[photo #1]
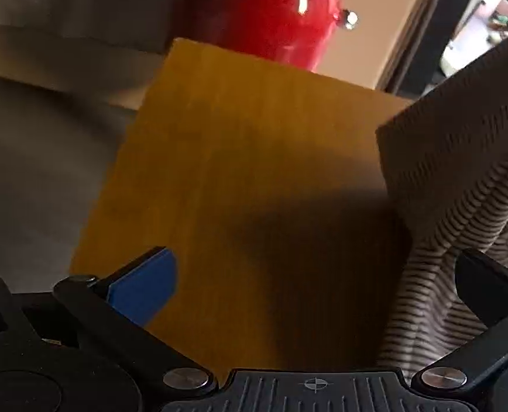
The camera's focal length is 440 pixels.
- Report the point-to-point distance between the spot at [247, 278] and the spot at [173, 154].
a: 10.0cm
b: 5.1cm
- a: 10.0cm
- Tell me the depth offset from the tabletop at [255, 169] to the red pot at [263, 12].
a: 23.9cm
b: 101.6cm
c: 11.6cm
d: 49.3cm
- a: 23.9cm
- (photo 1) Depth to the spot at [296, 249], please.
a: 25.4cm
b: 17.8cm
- a: 25.4cm
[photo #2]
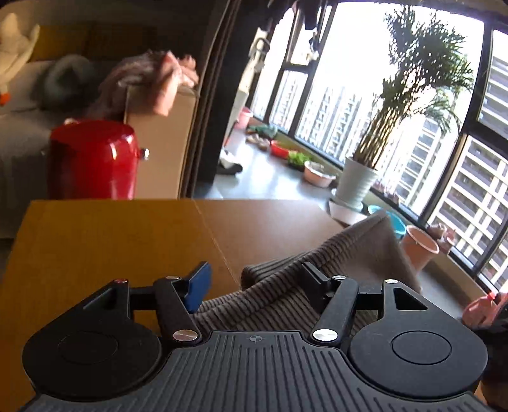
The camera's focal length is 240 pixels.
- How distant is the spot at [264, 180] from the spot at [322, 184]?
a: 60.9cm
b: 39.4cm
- a: 60.9cm
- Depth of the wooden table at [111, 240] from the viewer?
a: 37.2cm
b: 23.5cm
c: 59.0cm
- b: 23.5cm
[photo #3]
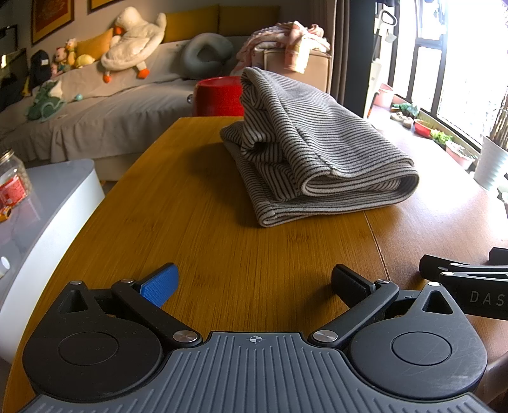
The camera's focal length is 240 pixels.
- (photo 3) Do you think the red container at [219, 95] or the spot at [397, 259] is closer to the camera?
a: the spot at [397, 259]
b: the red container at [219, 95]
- a: the spot at [397, 259]
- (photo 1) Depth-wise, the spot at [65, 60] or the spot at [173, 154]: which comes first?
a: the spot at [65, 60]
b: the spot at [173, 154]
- b: the spot at [173, 154]
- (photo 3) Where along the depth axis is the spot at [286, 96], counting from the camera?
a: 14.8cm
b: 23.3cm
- b: 23.3cm
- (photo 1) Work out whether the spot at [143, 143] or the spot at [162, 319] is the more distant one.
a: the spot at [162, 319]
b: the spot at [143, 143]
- b: the spot at [143, 143]
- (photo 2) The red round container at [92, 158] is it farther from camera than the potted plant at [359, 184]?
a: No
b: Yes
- a: No
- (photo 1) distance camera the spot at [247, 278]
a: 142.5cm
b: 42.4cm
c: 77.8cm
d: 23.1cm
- d: 23.1cm
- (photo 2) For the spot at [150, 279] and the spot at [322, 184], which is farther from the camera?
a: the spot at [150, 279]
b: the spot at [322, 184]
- b: the spot at [322, 184]
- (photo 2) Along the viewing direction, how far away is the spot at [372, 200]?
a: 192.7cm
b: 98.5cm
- a: 192.7cm
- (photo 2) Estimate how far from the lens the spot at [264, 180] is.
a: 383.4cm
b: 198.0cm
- b: 198.0cm
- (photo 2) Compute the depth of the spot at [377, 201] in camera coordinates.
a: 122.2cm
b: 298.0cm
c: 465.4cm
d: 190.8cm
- d: 190.8cm
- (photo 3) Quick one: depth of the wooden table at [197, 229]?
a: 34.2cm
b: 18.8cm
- b: 18.8cm
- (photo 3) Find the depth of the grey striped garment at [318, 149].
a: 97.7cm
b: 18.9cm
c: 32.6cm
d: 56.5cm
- b: 18.9cm
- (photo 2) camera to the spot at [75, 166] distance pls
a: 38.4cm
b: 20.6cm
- a: 38.4cm
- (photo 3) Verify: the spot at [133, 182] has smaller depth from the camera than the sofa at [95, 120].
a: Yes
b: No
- a: Yes
